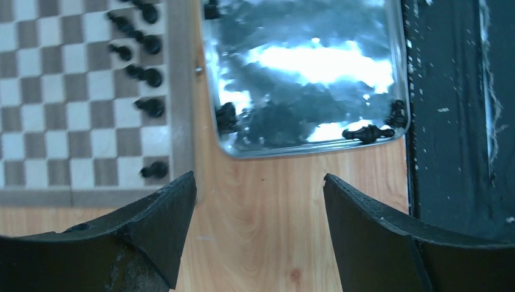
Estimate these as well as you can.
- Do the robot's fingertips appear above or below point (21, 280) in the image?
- Above
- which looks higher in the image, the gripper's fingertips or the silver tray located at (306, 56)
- The silver tray located at (306, 56)
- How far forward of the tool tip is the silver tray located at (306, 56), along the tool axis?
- ~0.155 metres
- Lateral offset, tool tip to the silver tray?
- Right: 0.045 metres
